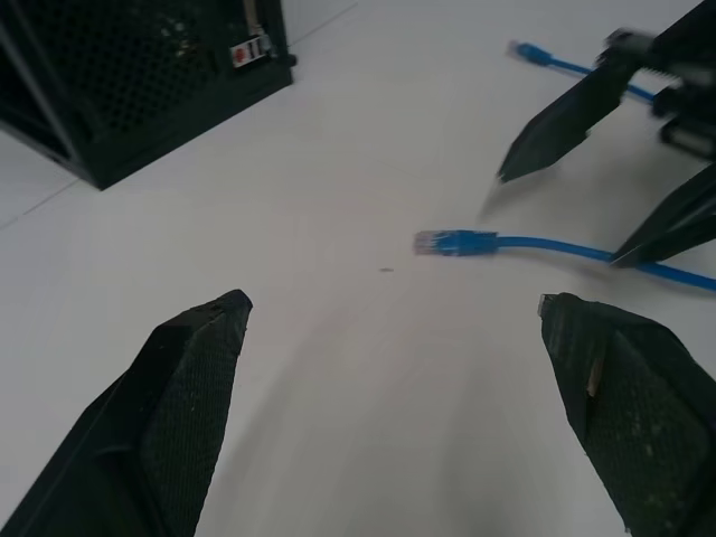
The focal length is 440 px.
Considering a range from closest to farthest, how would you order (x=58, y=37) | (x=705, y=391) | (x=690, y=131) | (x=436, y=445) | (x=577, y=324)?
(x=705, y=391)
(x=577, y=324)
(x=436, y=445)
(x=690, y=131)
(x=58, y=37)

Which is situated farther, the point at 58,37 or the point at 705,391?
the point at 58,37

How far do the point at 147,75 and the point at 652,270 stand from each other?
0.303 meters

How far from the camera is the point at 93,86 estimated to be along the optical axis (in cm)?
25.2

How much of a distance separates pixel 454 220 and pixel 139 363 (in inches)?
7.54

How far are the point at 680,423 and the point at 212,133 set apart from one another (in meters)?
0.332

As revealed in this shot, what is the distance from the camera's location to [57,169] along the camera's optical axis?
0.305 metres

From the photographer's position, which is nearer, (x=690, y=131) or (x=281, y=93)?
(x=690, y=131)

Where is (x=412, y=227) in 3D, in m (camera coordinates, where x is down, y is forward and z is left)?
(-0.023, 0.234, -0.029)

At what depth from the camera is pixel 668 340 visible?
7.1 centimetres

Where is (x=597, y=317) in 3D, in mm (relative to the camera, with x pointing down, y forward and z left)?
(8, 79, -43)

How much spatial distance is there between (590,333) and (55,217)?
301mm

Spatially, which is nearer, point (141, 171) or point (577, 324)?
point (577, 324)

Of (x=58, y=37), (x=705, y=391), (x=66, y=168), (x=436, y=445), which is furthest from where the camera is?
(x=66, y=168)

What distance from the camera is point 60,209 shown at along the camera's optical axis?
0.901 ft

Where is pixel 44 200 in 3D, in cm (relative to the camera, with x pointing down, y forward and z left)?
(-4.6, 28.2, 20.3)

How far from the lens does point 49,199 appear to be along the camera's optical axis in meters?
0.283

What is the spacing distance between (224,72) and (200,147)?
59 mm

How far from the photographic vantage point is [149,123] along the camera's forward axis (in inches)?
11.39

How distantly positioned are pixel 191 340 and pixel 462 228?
180 millimetres

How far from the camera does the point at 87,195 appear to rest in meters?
0.283

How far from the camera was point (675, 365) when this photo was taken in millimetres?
66

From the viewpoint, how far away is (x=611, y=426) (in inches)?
2.95
